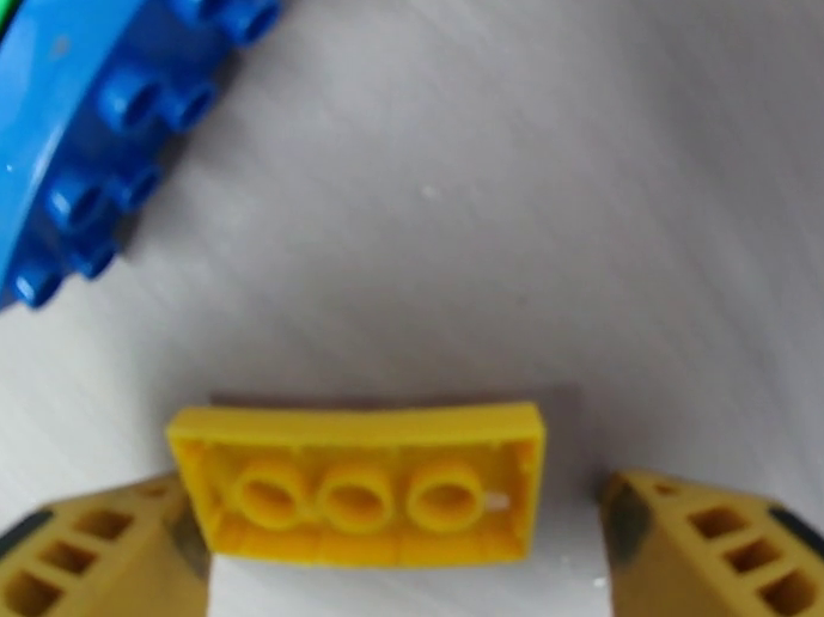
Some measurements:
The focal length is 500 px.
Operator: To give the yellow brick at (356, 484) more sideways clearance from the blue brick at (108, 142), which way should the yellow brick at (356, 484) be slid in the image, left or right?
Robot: right
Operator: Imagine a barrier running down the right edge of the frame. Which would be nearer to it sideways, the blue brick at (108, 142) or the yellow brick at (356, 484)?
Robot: the yellow brick
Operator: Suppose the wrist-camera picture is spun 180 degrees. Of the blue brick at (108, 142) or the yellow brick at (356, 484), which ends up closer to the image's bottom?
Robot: the blue brick
